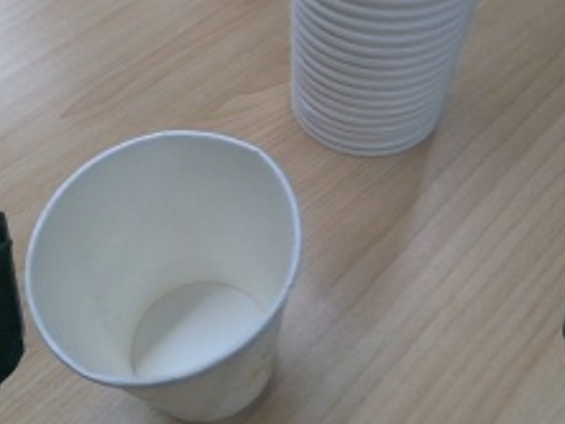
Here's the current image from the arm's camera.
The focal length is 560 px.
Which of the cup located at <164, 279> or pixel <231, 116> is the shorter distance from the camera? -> The cup located at <164, 279>
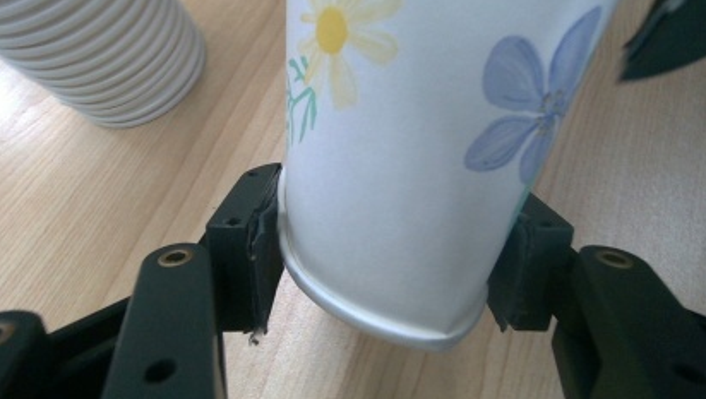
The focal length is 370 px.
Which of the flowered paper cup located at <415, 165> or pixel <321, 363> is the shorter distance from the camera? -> The flowered paper cup located at <415, 165>
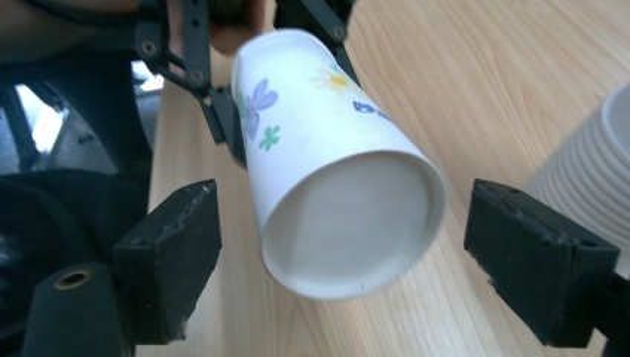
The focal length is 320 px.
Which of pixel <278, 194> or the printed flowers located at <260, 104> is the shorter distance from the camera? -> Pixel <278, 194>
